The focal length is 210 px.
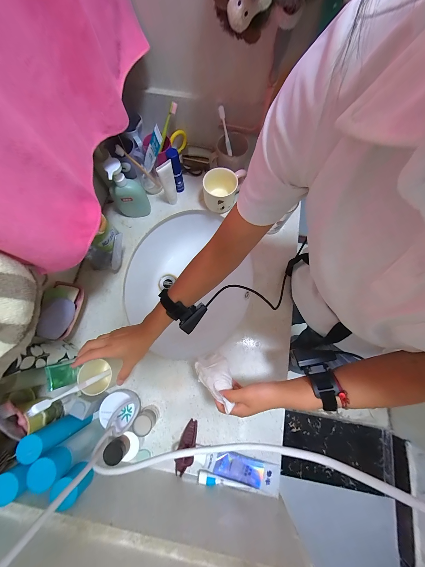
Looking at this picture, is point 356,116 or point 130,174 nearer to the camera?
point 356,116

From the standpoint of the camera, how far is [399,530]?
1.018 meters

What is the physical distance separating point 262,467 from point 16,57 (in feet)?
2.436

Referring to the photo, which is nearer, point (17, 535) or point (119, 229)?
point (17, 535)

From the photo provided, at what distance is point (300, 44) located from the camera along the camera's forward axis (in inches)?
15.84

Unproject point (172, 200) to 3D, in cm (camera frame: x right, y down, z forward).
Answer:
(-11.8, -24.2, 59.6)

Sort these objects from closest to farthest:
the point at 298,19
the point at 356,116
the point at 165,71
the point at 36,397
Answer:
the point at 356,116 → the point at 298,19 → the point at 36,397 → the point at 165,71

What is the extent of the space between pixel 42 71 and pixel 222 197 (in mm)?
375

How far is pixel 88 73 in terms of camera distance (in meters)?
0.304

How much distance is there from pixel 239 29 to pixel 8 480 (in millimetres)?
702

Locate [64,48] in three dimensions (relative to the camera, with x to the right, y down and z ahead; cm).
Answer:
(-19.0, -30.3, 26.4)

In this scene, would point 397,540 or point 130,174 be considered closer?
point 130,174

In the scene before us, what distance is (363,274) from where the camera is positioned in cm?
21.9

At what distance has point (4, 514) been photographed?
0.976ft

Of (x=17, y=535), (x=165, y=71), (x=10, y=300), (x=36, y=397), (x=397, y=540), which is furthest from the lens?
(x=397, y=540)

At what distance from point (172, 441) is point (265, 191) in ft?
1.724

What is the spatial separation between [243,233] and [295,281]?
25.4 centimetres

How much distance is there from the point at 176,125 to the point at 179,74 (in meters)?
0.113

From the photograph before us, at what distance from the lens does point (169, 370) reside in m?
0.498

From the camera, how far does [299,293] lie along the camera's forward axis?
1.624 feet

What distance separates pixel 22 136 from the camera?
0.220 metres

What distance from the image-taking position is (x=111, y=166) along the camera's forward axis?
442 mm

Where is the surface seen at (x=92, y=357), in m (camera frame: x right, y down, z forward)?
(-0.226, 0.138, 0.384)
